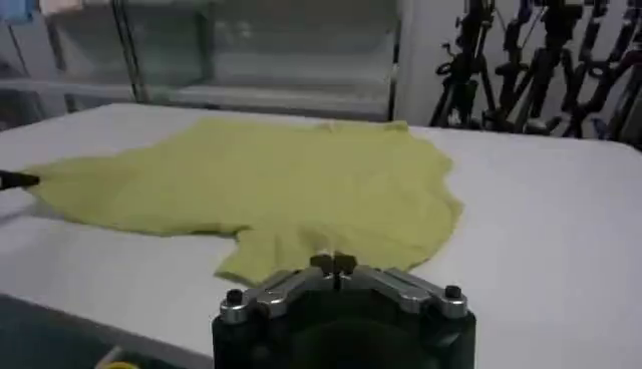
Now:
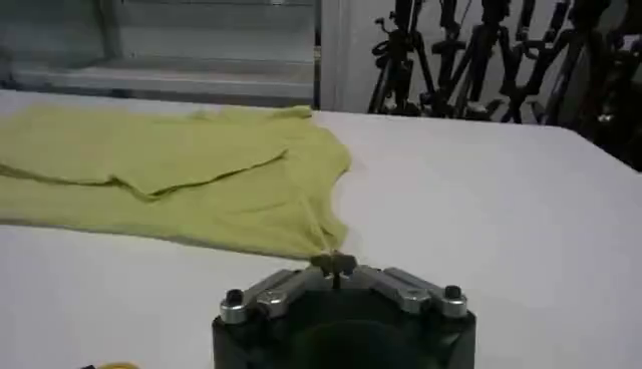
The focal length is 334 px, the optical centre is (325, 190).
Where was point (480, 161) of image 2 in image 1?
[544, 166]
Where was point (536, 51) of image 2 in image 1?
[599, 71]
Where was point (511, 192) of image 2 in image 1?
[568, 188]
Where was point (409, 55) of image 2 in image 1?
[473, 76]
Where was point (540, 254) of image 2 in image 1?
[589, 225]
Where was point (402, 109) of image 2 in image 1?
[467, 125]
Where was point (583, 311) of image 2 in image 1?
[616, 255]
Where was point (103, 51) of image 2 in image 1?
[201, 72]
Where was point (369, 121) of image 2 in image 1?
[449, 134]
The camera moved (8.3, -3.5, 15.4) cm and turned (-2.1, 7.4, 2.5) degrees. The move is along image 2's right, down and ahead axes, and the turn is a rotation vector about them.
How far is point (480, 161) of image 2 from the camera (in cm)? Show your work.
Match in image 1: (544, 166)
Lens distortion: small
With the camera's turn undone = (544, 166) rotated by (2.1, -7.4, -2.5) degrees = (486, 148)
Disparity in y = 148 - 161 = -13 px
Pixels from centre = 148 - 190 = -42 px
Depth = (focal length * move down - pixels from centre * move ahead) / disparity = (334 * (-3.5) - (-42) * 15.4) / (-13) = (-1169 - (-646.8)) / (-13) = -522.2 / (-13) = 40.2 cm
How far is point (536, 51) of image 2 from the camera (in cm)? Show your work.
Match in image 1: (599, 71)
Lens distortion: small
With the camera's turn undone = (599, 71) rotated by (2.1, -7.4, -2.5) degrees = (531, 58)
Disparity in y = 58 - 51 = 7 px, too small to triangulate
Depth by eye: about 114.8 cm
